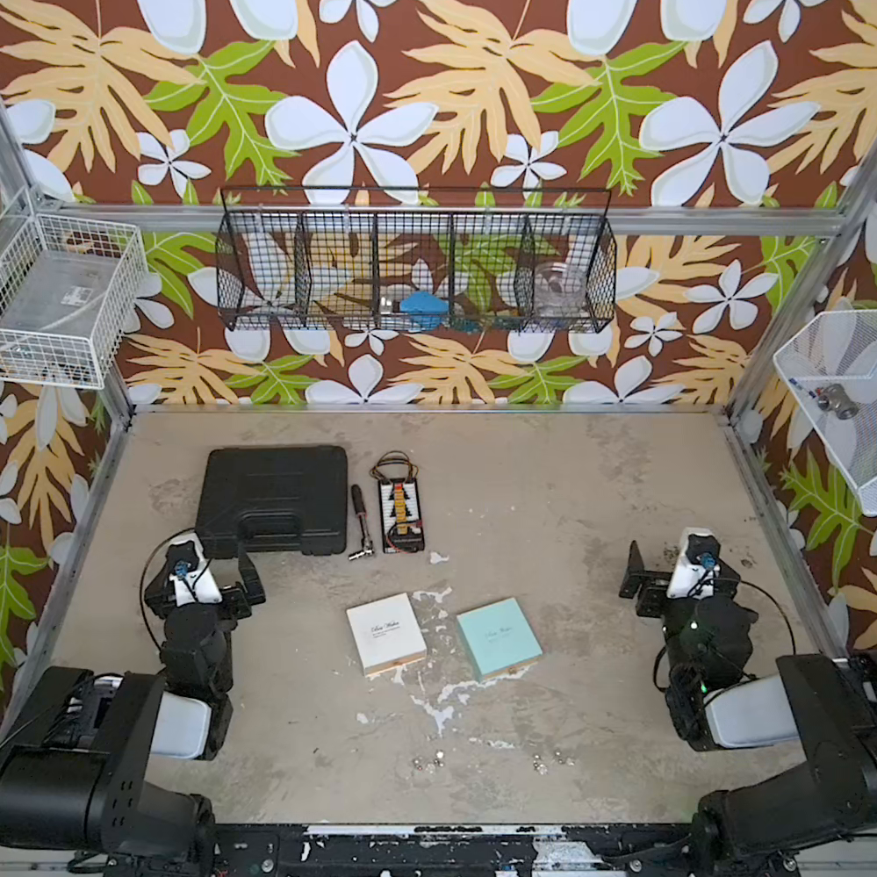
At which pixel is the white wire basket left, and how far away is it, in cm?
(46, 298), 86.1 cm
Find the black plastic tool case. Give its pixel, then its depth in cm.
(254, 498), 103.5 cm
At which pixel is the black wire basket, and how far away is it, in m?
(301, 258), 0.984 m
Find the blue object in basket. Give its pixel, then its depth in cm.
(427, 309), 96.5 cm
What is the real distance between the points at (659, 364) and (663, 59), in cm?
52.8
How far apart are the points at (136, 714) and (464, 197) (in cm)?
80.1
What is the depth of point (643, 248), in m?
1.013
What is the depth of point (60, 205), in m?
0.943
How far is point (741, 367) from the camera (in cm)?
119.9
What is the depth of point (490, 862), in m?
0.765
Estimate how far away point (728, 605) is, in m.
0.717
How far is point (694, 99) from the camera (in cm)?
83.4
